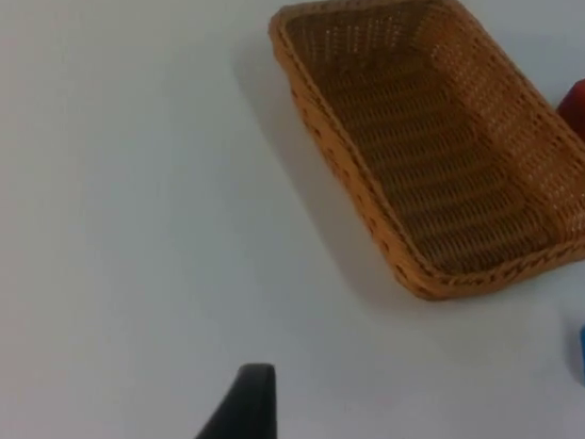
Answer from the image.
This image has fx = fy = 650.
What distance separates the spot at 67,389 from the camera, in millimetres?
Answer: Somewhere near 398 mm.
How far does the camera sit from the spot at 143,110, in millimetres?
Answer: The depth is 546 mm.
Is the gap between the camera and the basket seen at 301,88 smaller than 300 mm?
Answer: No
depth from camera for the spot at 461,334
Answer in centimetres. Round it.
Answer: That's 47 cm.
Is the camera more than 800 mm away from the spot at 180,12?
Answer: No
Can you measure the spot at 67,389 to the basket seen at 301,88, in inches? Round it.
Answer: Best guess: 11 in.
